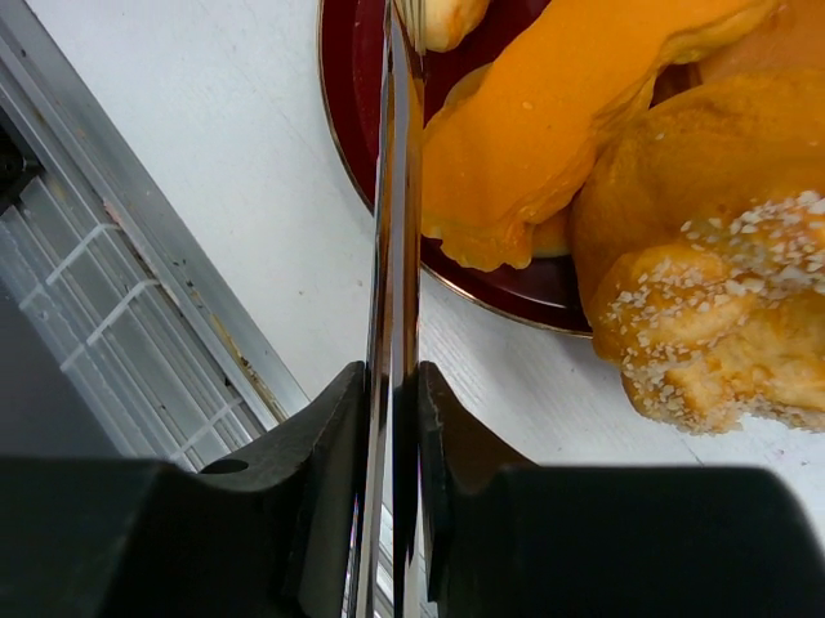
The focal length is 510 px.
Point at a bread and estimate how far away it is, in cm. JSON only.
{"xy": [698, 222], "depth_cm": 13.8}
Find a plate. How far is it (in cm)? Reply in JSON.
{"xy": [536, 295], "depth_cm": 25.8}
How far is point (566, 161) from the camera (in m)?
0.190
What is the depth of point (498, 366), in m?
0.276
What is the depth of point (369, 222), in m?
0.288
